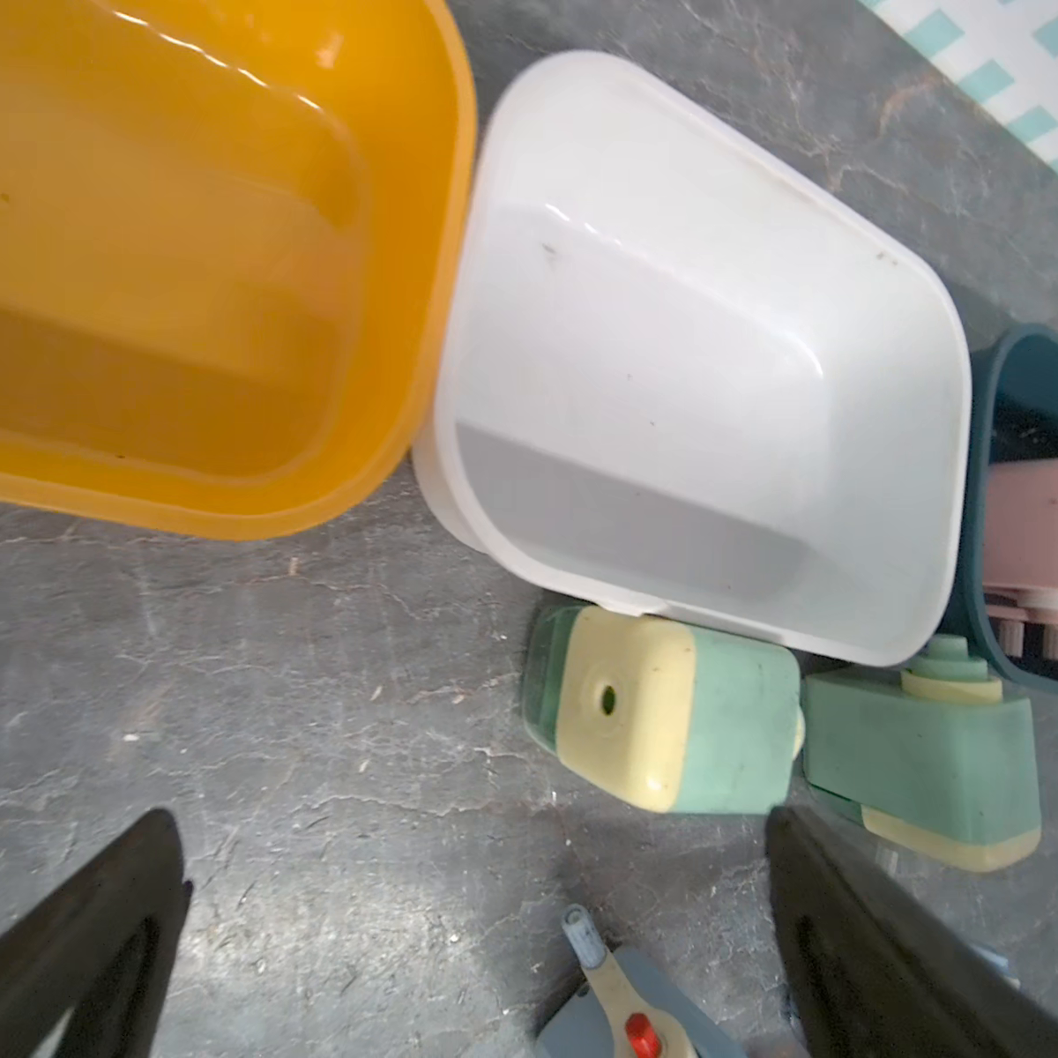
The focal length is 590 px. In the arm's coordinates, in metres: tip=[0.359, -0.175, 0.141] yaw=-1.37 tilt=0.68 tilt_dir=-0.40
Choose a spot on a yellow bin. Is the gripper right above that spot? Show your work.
Yellow bin: pixel (70, 275)
Going straight down, the gripper lands at: (321, 692)
Offset right in the picture ≈ -0.078 m
Offset up in the picture ≈ 0.126 m
Picture right, in the arm's axes = (cos(yaw), sin(yaw)) = (cos(-1.37), sin(-1.37)) = (0.199, -0.980)
Picture up, in the arm's axes = (-sin(yaw), cos(yaw)) = (0.980, 0.199)
Move = offset right * picture right + offset up * picture up = -0.078 * (0.199, -0.980) + 0.126 * (0.980, 0.199) = (0.108, 0.102) m
Goal = tip + move = (0.359, -0.175) + (0.108, 0.102) = (0.467, -0.073) m
Length of the move = sqrt(0.108^2 + 0.102^2) = 0.149 m
Lined up (within 0.02 m)? 0.149 >= 0.02, so no
